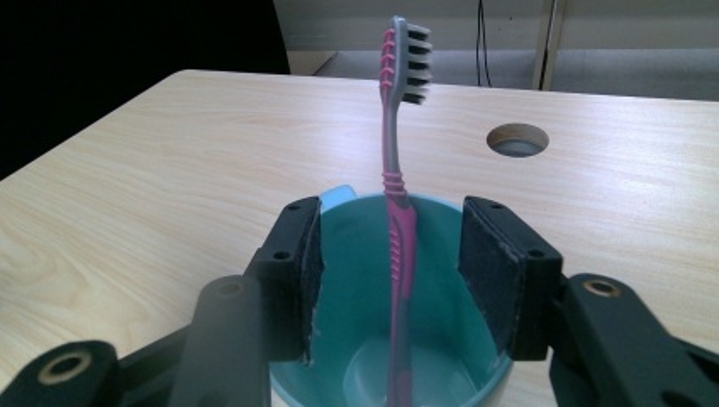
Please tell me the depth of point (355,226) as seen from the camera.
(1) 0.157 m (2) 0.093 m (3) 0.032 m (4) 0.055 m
1
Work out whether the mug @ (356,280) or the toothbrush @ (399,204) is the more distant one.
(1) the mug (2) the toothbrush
1
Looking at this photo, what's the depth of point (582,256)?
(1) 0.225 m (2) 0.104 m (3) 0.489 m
1
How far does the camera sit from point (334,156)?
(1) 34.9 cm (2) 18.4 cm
1
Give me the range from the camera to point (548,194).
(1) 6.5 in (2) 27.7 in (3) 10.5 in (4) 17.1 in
3
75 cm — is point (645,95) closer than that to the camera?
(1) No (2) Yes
1
